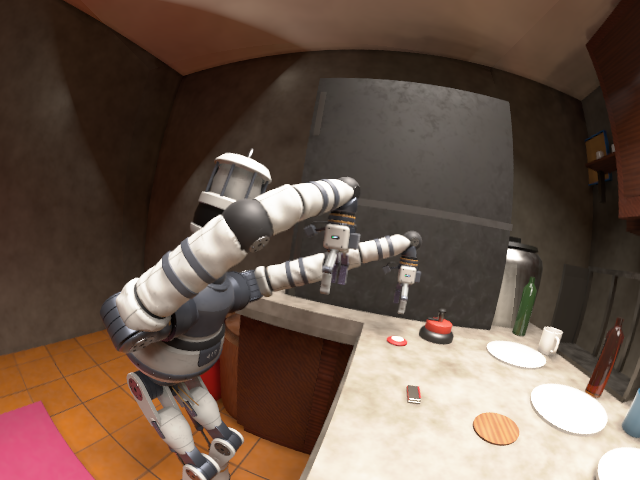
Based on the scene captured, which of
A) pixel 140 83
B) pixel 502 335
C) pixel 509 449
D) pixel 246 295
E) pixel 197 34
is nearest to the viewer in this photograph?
pixel 509 449

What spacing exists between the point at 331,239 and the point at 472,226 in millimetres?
707

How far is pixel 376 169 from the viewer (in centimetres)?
101.5

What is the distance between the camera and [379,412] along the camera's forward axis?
0.380 meters

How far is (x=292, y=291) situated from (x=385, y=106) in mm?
939

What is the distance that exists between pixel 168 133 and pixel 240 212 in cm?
240.1

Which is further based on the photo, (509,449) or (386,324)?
(386,324)

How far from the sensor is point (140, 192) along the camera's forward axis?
6.388 feet

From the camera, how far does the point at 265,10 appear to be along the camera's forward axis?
1.184 m

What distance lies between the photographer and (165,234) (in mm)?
2011

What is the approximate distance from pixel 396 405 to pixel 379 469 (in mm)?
176

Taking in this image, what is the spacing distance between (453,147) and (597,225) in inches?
58.16

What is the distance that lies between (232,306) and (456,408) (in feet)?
1.948

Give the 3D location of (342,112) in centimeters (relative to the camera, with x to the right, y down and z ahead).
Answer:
(10.3, -58.6, 105.2)

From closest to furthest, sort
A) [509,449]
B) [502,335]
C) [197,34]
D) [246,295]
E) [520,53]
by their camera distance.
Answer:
1. [509,449]
2. [246,295]
3. [502,335]
4. [520,53]
5. [197,34]

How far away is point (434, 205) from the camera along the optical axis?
3.124 ft

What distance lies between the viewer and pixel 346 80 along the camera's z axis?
1.045 m

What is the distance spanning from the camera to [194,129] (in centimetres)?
193.7

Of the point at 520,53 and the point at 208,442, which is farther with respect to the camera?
the point at 520,53

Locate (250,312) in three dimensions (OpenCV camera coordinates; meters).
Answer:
(-0.296, 0.308, 1.013)

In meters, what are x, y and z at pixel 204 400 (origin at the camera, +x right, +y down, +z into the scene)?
(-0.385, 0.535, 0.658)

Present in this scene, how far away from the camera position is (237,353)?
114.9 cm
